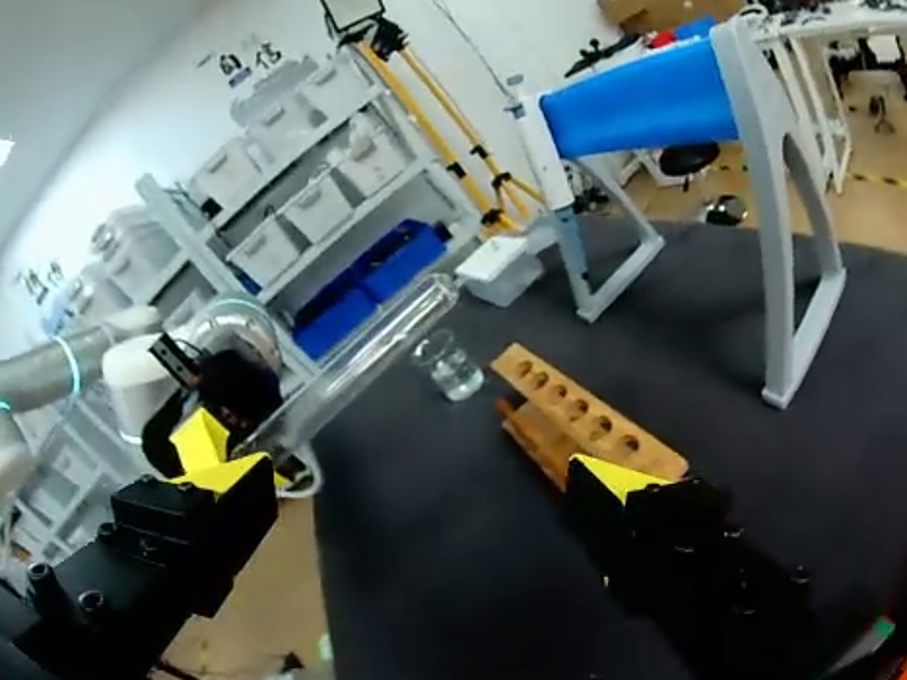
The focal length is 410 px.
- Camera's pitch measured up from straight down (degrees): 63°
